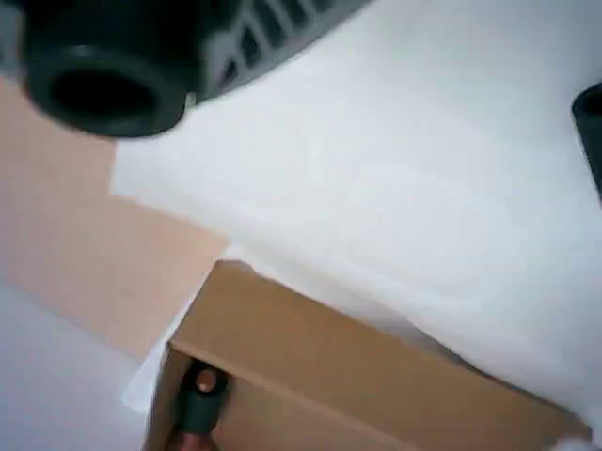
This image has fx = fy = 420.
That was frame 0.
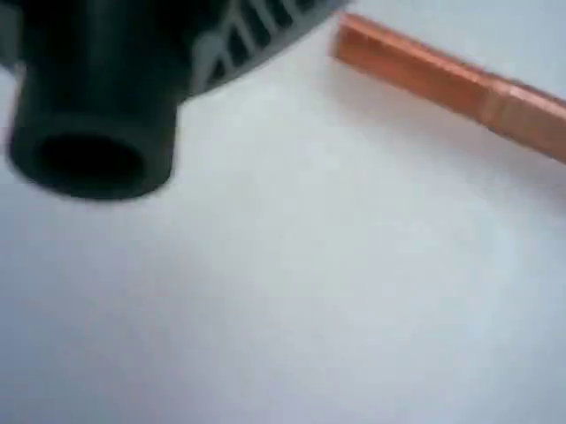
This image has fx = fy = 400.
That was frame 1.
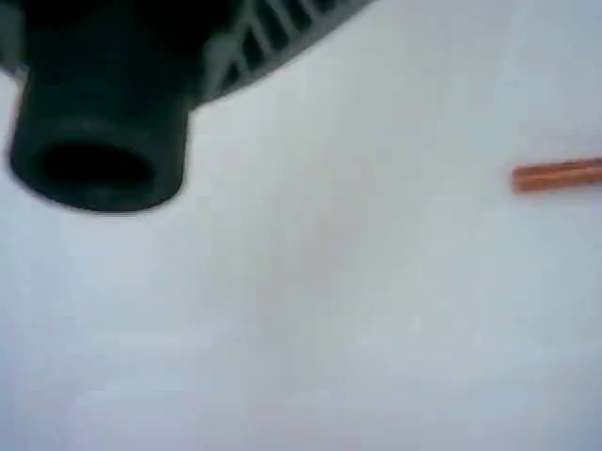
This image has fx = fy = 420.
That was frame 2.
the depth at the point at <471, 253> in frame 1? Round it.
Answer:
16 cm
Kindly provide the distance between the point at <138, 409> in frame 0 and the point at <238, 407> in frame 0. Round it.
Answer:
5 cm
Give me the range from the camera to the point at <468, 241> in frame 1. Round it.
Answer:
16 cm
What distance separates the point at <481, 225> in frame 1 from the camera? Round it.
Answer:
16 cm
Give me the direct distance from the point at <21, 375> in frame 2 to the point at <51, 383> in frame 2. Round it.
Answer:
2 cm
